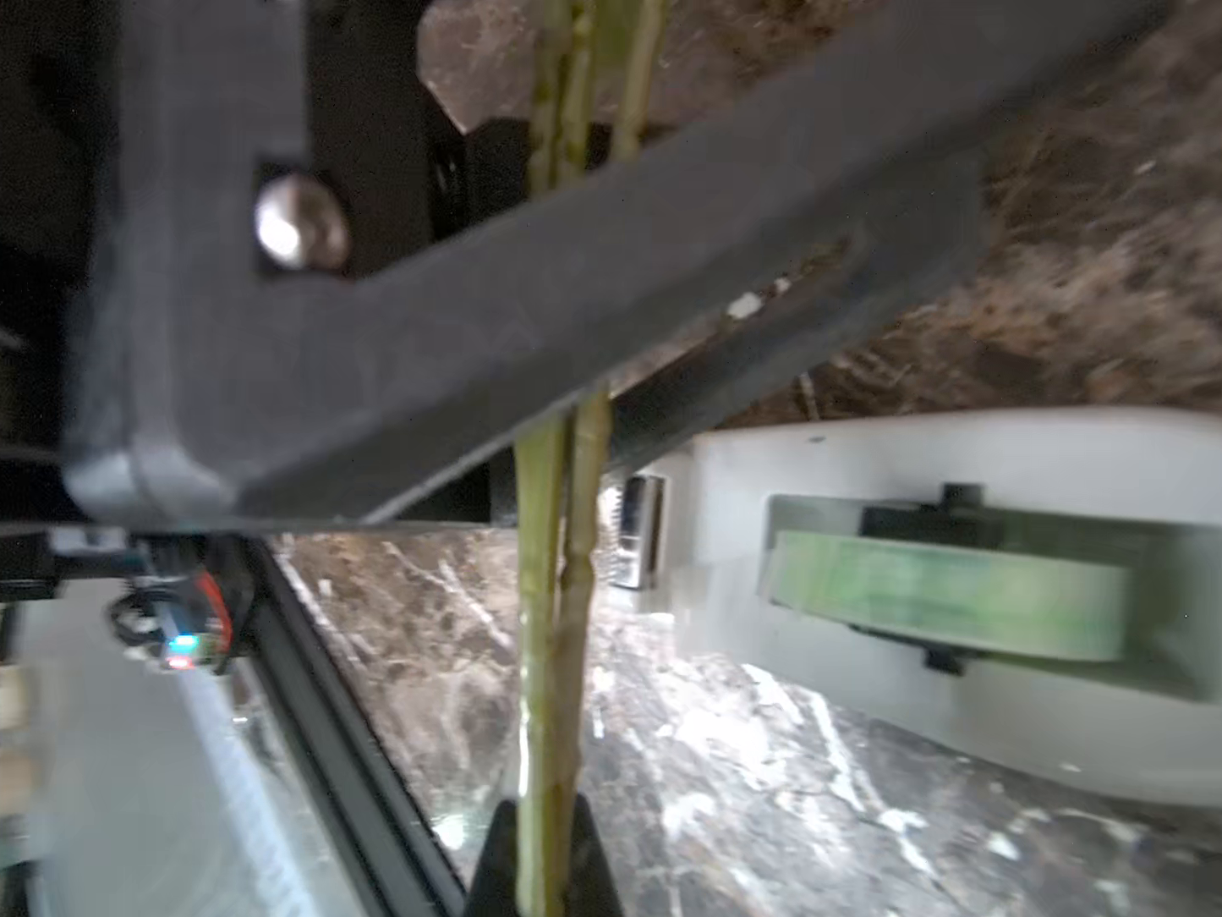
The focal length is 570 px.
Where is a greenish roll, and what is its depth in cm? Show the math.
Pixel: (992, 601)
Endpoints: (941, 642), (953, 547)
Apparent size = √((953 − 941)² + (642 − 547)²) = 96 px
Physical size ≈ 1.4 cm
Depth = focal length × physical size / apparent size = 570 × 1.4 / 96 = 8.3 cm
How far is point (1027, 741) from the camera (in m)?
0.09
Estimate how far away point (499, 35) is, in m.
0.23
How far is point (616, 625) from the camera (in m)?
0.19
